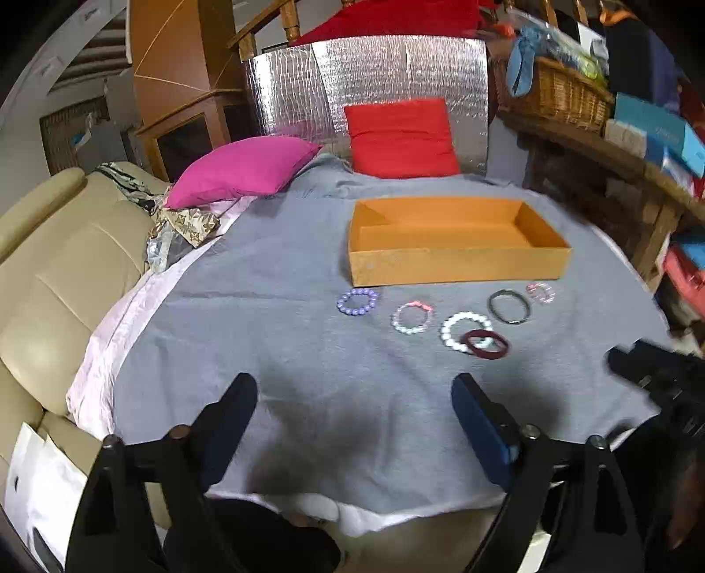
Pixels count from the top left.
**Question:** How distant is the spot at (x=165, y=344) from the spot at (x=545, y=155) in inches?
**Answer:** 59.3in

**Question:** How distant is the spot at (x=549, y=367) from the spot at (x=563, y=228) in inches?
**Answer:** 16.9in

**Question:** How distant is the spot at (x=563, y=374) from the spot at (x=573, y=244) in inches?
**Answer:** 14.3in

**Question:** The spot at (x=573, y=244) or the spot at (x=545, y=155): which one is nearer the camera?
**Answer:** the spot at (x=573, y=244)

